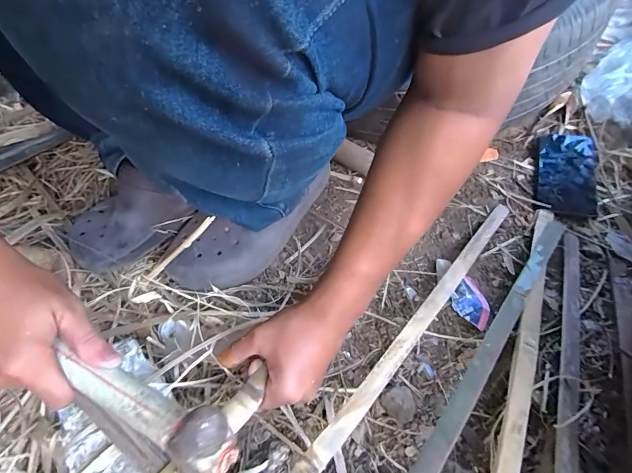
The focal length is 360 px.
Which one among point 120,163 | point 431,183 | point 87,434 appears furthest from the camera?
point 120,163

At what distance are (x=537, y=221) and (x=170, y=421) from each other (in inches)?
19.71

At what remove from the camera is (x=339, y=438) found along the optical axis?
0.994 feet

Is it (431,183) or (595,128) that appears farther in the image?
(595,128)

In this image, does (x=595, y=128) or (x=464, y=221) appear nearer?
(x=464, y=221)

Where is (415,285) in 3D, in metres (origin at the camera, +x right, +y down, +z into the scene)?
(0.126, 0.062, 0.452)

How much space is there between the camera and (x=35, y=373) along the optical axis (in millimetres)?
230

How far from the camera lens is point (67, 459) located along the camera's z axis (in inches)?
11.39

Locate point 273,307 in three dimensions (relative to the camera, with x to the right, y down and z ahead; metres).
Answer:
(-0.053, 0.088, 0.446)

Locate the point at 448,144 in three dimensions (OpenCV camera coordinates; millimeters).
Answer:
(93, -64, 250)

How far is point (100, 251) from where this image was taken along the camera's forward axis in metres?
0.443

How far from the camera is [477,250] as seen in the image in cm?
46.2

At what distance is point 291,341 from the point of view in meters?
0.313

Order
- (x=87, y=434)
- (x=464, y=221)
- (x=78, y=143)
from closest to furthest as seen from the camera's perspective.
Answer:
(x=87, y=434), (x=464, y=221), (x=78, y=143)

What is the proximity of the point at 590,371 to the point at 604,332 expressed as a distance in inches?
2.13

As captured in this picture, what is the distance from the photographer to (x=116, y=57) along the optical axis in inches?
4.31

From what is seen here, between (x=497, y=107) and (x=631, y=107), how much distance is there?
59.0 cm

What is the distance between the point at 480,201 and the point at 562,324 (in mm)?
207

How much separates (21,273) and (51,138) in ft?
1.535

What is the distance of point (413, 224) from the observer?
0.927ft

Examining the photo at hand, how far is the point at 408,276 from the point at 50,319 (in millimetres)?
368

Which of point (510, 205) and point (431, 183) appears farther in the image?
point (510, 205)

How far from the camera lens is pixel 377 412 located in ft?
1.178
